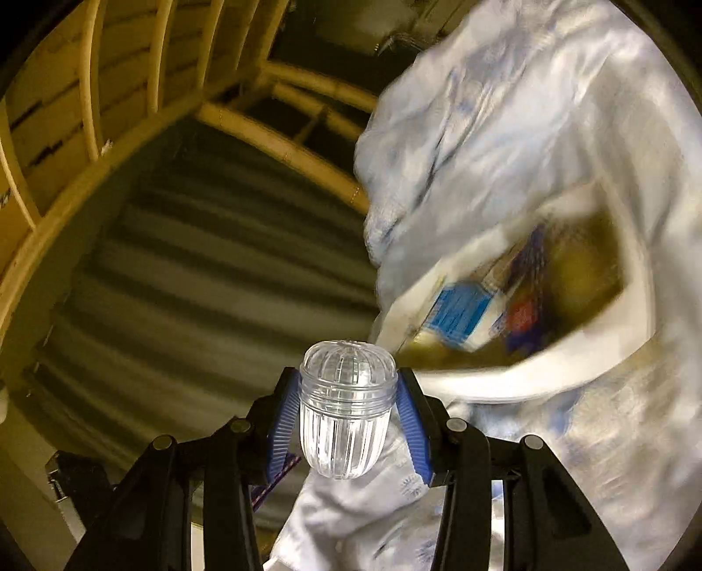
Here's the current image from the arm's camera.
Query: Which is farther out, the spot at <304, 401> or the spot at <531, 290>?
Result: the spot at <531, 290>
Query: Find the depth of the spot at <560, 275>.
Result: 14.9 cm
Query: At what distance from the camera does the spot at <578, 254> appear?
Result: 13.8 cm
Query: Has the spot at <546, 222> got more than 10 cm of space between it and the camera?
Result: yes
Query: Depth comparison between the spot at <346, 104> and the spot at <482, 102>: which is farther?
Result: the spot at <346, 104>
Query: how far is the spot at <531, 290> from the spot at <560, 275> in real life
Result: 2.8 cm
